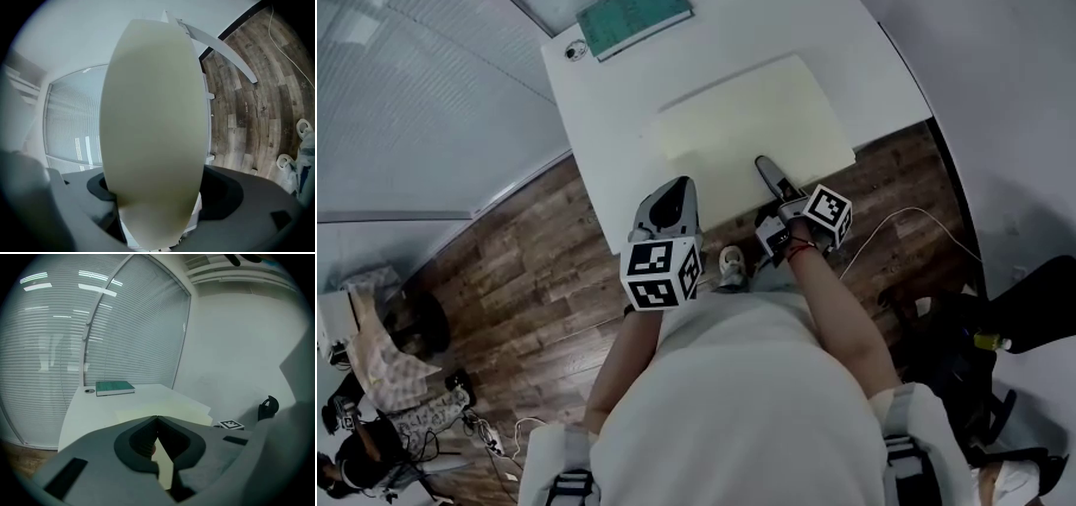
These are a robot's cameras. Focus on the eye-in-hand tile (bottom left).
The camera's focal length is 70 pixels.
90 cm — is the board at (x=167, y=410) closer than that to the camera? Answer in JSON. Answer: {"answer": true}
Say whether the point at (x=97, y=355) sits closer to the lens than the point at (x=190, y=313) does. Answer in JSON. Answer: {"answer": true}
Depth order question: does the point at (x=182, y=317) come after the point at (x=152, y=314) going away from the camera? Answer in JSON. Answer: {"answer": true}
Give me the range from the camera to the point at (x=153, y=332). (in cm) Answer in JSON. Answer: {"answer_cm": 66.8}
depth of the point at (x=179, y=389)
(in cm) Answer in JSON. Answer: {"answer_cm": 112.3}
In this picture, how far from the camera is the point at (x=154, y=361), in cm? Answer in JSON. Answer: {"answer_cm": 79.0}
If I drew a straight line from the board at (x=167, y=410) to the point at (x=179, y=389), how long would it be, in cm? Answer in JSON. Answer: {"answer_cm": 77.6}
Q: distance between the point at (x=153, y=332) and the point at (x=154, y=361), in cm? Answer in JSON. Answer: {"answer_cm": 29.5}
